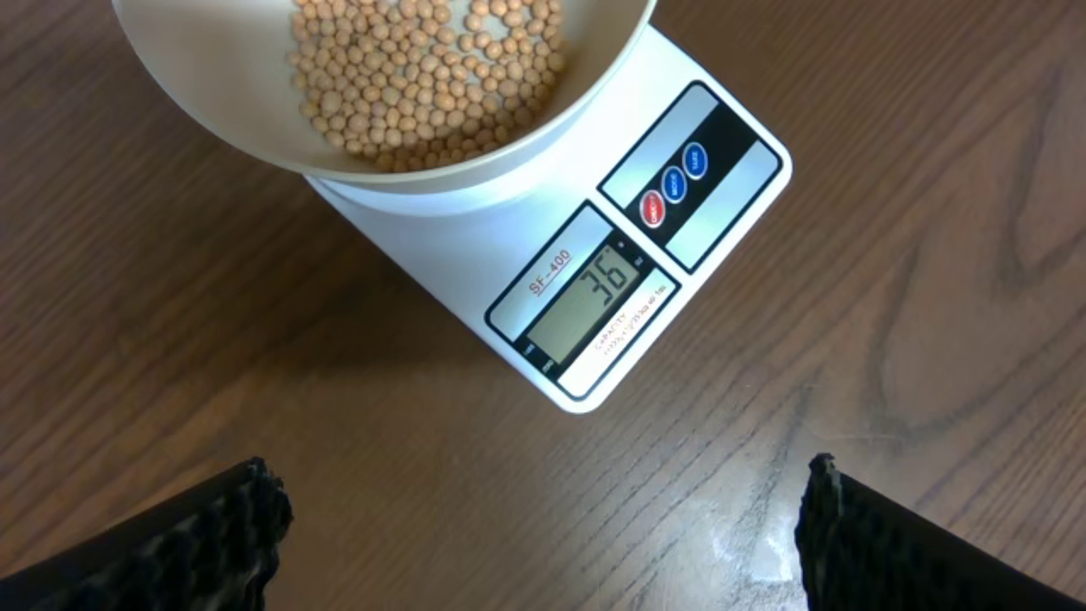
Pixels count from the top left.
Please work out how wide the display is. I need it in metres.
0.019 meters
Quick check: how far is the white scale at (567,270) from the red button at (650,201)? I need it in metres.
0.048 meters
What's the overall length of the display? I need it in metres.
0.053 meters
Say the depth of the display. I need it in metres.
0.238 meters
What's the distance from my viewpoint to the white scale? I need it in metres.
0.237 meters
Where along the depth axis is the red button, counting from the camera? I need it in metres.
0.242 meters
